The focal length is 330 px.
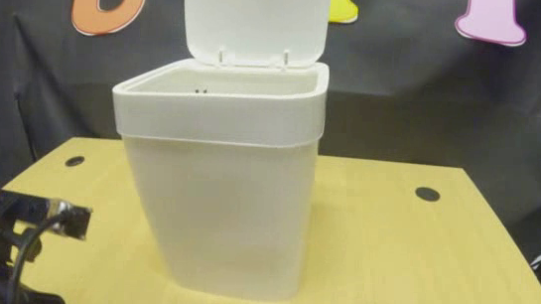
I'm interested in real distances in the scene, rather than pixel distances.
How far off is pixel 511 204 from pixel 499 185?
3.06 inches

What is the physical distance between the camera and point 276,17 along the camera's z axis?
369 millimetres

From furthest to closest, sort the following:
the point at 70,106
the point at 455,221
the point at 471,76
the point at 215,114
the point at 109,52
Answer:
the point at 70,106, the point at 109,52, the point at 471,76, the point at 455,221, the point at 215,114

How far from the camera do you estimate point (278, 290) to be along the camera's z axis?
349mm

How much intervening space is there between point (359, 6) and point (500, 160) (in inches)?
20.64

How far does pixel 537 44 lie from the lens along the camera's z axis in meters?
0.477

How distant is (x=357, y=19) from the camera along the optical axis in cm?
59.0

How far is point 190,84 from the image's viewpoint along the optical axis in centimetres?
40.9

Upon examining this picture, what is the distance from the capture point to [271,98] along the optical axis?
0.778 ft

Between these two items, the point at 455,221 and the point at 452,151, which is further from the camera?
the point at 452,151

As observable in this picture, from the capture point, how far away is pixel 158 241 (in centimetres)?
34.1

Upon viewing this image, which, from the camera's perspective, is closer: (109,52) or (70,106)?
(109,52)

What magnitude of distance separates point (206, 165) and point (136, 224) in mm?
308

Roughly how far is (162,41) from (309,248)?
0.618m

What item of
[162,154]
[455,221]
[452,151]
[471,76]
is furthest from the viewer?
[452,151]

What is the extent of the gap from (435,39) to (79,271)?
799 millimetres

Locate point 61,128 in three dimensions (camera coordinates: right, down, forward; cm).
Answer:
(-67.3, -10.5, 84.5)

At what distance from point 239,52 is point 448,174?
1.818 ft

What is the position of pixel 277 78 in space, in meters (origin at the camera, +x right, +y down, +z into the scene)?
(0.007, -0.107, 0.401)

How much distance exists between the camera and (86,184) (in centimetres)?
60.3

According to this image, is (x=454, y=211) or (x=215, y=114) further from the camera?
(x=454, y=211)

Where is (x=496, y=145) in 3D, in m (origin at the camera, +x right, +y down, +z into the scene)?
(0.529, -0.032, 0.614)

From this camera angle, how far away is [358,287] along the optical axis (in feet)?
1.220
